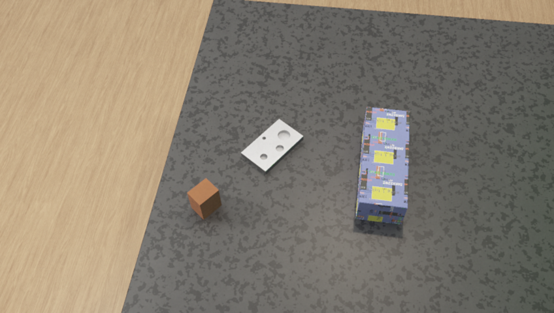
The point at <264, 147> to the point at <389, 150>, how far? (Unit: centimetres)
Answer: 22.1cm
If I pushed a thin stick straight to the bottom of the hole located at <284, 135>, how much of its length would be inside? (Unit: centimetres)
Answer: 0.7cm
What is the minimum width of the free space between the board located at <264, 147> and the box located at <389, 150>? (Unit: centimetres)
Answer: 10.7cm
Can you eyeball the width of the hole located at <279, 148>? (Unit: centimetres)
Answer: 1.5cm
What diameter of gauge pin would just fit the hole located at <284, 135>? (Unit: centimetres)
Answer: 2.3cm
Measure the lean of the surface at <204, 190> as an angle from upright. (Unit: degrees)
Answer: 90°
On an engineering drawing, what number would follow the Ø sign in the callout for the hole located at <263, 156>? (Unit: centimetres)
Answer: 1.4cm
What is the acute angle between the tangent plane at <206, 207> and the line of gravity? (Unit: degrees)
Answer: 0°
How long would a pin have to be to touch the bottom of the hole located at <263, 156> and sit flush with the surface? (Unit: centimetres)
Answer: 0.8cm
